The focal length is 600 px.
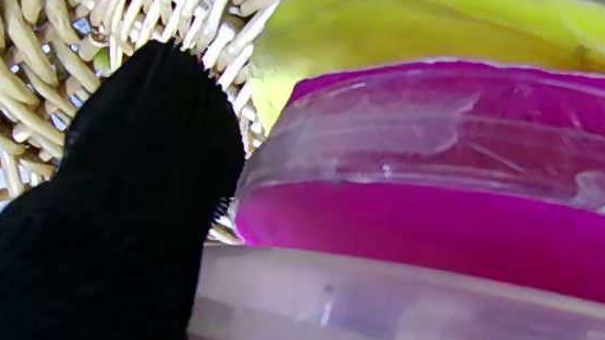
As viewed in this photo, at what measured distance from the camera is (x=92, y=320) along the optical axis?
6.6 cm

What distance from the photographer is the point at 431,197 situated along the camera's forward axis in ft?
0.231

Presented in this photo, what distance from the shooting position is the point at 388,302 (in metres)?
0.059

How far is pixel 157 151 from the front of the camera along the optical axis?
7.9cm

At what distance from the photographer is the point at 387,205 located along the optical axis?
7.3 centimetres

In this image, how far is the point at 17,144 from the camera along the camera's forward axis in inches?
7.12

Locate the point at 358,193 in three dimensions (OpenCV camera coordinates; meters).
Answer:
(0.007, 0.003, 0.075)

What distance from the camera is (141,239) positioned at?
0.237ft

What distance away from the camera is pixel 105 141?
8.0 cm

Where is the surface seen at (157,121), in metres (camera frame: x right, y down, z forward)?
(-0.017, -0.006, 0.082)

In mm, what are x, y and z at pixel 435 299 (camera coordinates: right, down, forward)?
(13, 13, 58)

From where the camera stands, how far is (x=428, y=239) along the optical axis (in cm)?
7.1
